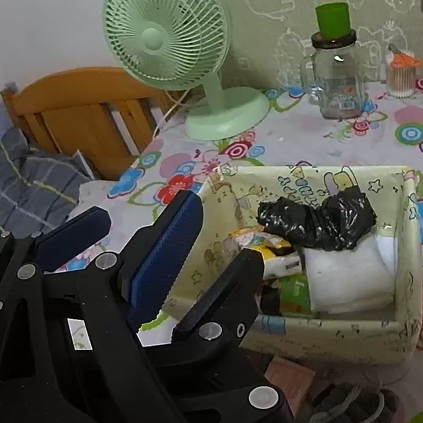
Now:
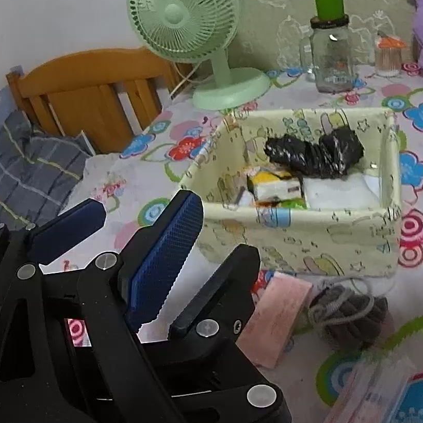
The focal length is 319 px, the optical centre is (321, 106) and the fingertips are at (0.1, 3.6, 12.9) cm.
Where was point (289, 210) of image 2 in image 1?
[285, 314]
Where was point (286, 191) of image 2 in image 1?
[283, 268]
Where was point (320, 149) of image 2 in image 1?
[323, 217]
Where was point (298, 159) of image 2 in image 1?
[296, 231]
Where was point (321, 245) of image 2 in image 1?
[324, 346]
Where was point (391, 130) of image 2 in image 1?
[410, 201]
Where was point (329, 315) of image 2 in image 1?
[334, 419]
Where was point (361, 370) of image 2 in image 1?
out of view
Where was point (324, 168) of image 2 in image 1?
[329, 241]
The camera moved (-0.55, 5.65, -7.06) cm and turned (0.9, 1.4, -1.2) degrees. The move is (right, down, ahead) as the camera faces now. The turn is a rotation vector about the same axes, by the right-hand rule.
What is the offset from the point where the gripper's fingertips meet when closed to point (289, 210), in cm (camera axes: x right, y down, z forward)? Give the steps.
Match in image 1: (285, 314)
Lens distortion: too large to triangulate
Estimated depth ≈ 22.6 cm
Right of the camera ≈ -2.3 cm
Down from the camera ≈ 7.6 cm
Offset = (right, down, depth) - fingertips = (-2.3, 7.6, 22.6) - (0.1, 3.6, 12.9) = (-2.4, 4.0, 9.7) cm
Between the fingers? no
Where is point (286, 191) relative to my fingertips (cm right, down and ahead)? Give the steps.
Match in image 1: (283, 268)
Lens distortion: too large to triangulate
Estimated depth ≈ 31.6 cm
Right of the camera ≈ -3.6 cm
Down from the camera ≈ 8.6 cm
Offset = (right, down, depth) - fingertips = (-3.6, 8.6, 31.6) - (0.1, 3.6, 12.9) = (-3.7, 5.0, 18.7) cm
Between the fingers? no
